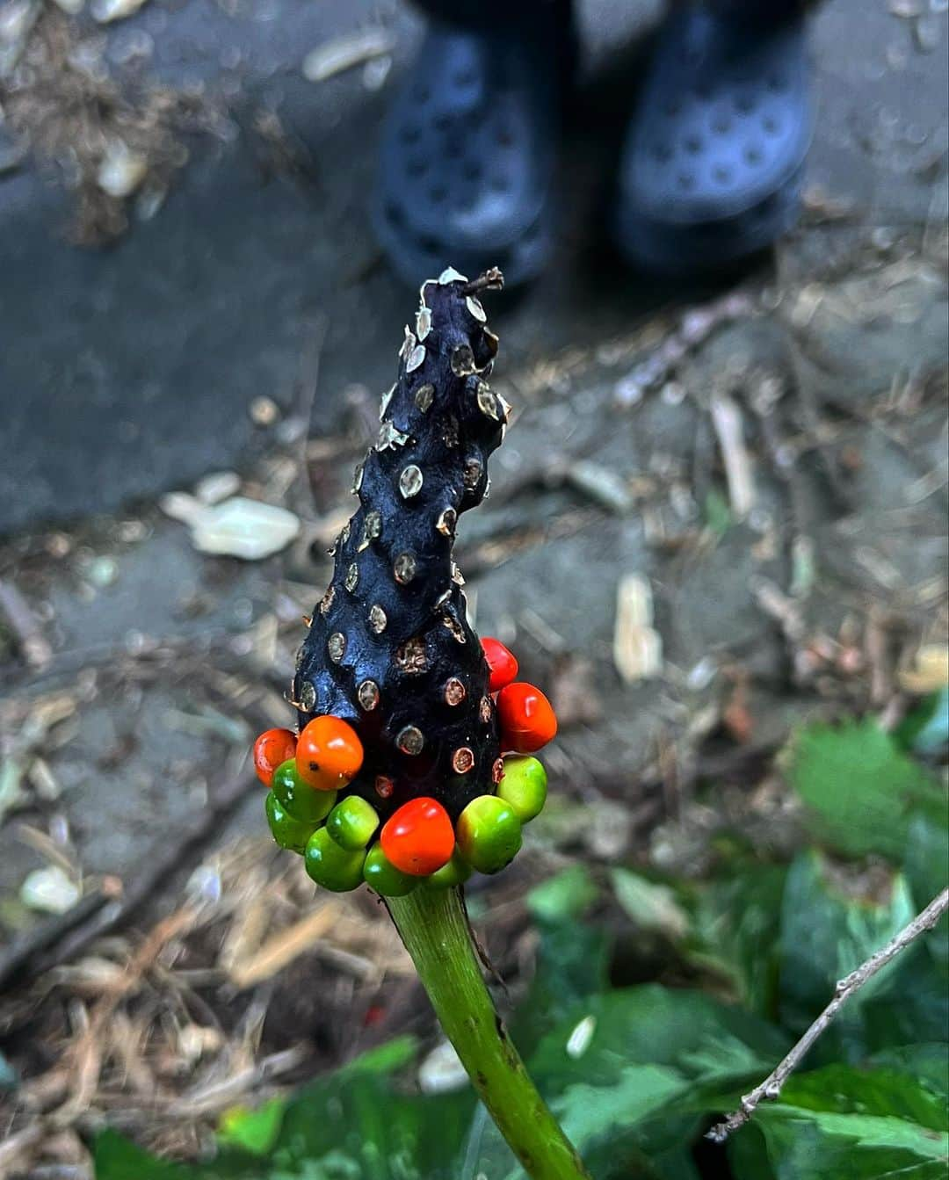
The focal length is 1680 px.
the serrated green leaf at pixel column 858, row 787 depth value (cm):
49.5
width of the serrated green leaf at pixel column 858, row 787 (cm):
4.2
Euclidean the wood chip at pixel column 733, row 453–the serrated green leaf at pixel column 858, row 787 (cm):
23.7
